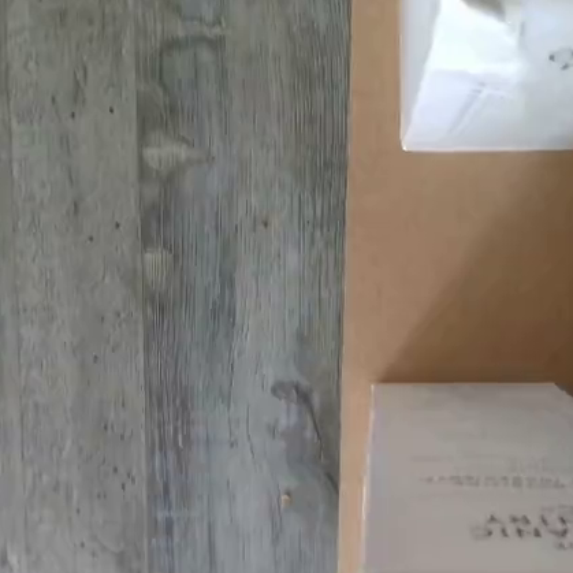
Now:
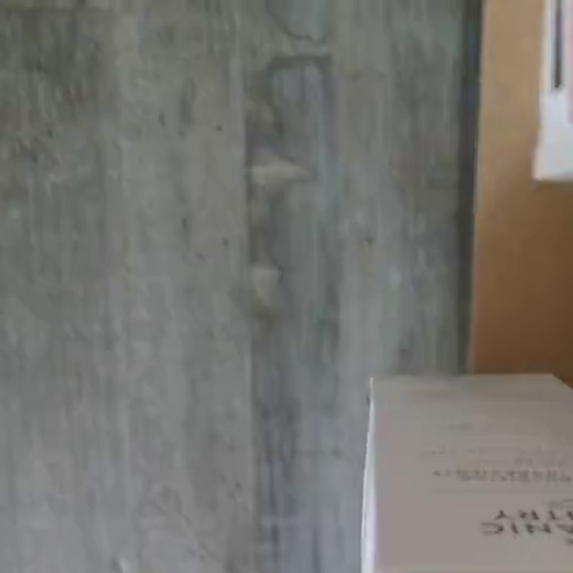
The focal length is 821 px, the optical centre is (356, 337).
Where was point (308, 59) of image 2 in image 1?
[201, 41]
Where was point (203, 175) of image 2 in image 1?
[94, 157]
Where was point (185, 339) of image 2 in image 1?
[76, 324]
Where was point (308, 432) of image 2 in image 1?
[203, 421]
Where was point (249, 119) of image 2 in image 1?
[141, 101]
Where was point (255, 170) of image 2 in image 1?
[147, 151]
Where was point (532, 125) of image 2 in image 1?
[398, 93]
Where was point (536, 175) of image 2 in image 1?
[403, 143]
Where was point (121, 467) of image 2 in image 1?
[10, 455]
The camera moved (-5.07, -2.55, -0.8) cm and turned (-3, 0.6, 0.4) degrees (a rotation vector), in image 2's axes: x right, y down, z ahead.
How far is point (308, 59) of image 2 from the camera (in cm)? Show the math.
Same point in image 1: (201, 41)
Lens distortion: small
With the camera's turn undone = (201, 41) rotated by (3, -0.6, -0.4) degrees = (187, -8)
Parallax in x = 187 - 308 = -121 px
Pixels from centre = 187 - 356 = -169 px
Depth = (focal length * move right - pixels from centre * move ahead) / parallax = (821 * (-5.07) - (-169) * (-0.8)) / (-121) = (-4162.47 - 135.2) / (-121) = -4297.67 / (-121) = 35.5 cm
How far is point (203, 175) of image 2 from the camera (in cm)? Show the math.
Same point in image 1: (94, 157)
Lens distortion: small
With the camera's turn undone = (94, 157) rotated by (3, -0.6, -0.4) degrees = (80, 113)
Parallax in x = 80 - 203 = -123 px
Pixels from centre = 80 - 356 = -276 px
Depth = (focal length * move right - pixels from centre * move ahead) / parallax = (821 * (-5.07) - (-276) * (-0.8)) / (-123) = (-4162.47 - 220.8) / (-123) = -4383.27 / (-123) = 35.6 cm
